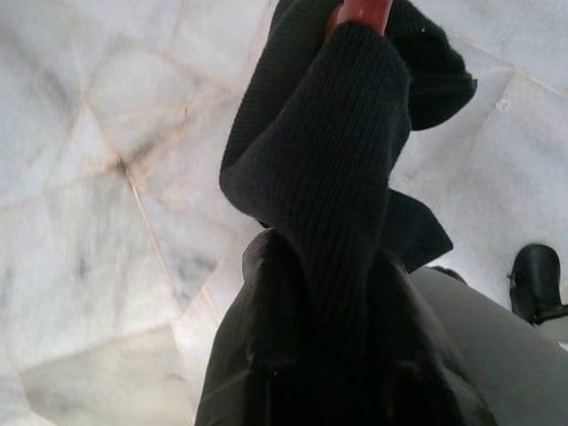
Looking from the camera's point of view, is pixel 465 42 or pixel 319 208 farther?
pixel 465 42

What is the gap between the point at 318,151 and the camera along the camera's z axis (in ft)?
0.22

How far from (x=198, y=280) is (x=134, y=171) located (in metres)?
0.25

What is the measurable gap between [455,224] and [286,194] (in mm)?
638

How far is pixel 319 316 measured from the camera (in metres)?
0.06

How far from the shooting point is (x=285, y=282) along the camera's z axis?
0.205ft

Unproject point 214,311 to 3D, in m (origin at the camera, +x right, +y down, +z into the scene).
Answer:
(-0.133, 0.187, 0.686)

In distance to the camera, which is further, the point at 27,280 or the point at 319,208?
the point at 27,280

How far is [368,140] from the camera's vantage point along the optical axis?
68 mm

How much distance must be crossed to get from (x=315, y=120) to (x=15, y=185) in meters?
0.88

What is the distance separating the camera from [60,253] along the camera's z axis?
0.72 meters

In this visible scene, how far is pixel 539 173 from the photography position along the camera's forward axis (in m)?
0.61

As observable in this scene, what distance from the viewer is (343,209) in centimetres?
6.3

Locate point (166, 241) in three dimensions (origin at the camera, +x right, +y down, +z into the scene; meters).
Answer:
(-0.226, 0.054, 0.693)

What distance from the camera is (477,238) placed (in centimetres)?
62.2

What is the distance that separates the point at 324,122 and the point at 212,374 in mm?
49

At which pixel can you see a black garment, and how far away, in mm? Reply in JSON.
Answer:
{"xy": [338, 169], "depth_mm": 65}

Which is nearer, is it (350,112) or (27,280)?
(350,112)
